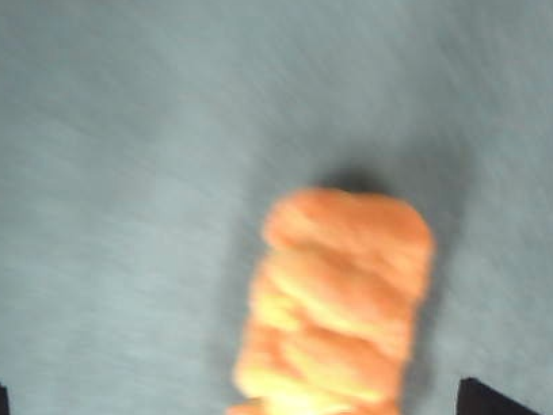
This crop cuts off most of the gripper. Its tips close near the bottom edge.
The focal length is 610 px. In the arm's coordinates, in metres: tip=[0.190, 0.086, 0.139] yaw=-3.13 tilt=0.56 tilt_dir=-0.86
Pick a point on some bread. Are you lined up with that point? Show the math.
Bread: at (332, 342)
Spot straight below the gripper: (329, 354)
Offset right in the picture ≈ 0.001 m
Offset up in the picture ≈ 0.004 m
Picture right, in the arm's axes = (cos(yaw), sin(yaw)) = (cos(-3.13), sin(-3.13)) = (-1.000, -0.012)
Picture up, in the arm's axes = (-sin(yaw), cos(yaw)) = (0.012, -1.000)
Move = offset right × picture right + offset up × picture up = 0.001 × (-1.000, -0.012) + 0.004 × (0.012, -1.000) = (-0.001, -0.004) m
New position = tip + move = (0.190, 0.086) + (-0.001, -0.004) = (0.189, 0.082) m
Distance to move = √((-0.001)² + (-0.004)²) = 0.004 m
Lined up (within 0.02 m)? 0.004 < 0.02, so yes
